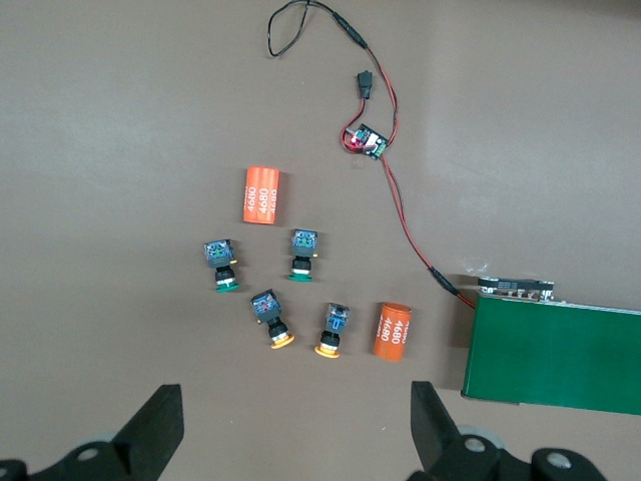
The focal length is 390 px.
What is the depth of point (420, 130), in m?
0.585
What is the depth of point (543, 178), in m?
0.591
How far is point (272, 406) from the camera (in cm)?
63.5
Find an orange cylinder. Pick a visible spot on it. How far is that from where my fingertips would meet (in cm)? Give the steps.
Where the fingertips would meet: at (299, 391), depth ≈ 16.4 cm
Orange cylinder: at (395, 315), depth ≈ 57.6 cm
Forward = object depth - fingertip depth = 57.6 - 16.4 = 41.2 cm
Right of the fingertips ≈ 11.6 cm
Down from the fingertips ≈ 4.2 cm
Total distance = √(forward² + right² + down²) = √(41.2² + 11.6² + 4.2²) = 43.0 cm
